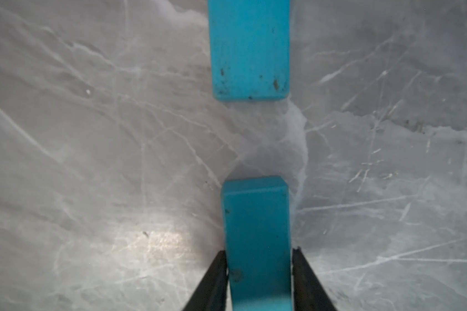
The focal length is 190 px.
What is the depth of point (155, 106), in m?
0.082
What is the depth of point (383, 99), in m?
0.094
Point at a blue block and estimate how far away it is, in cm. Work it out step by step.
Location: (254, 198)
Endpoints: (226, 253), (290, 250)
Size in pixels = sqrt((290 - 226)**2 + (253 - 250)**2) = 64 px
Real size ~ 2.9 cm
Distance = focal length * real size / size in pixels = 190 * 2.9 / 64 = 8.6 cm
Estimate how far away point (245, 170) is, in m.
0.092
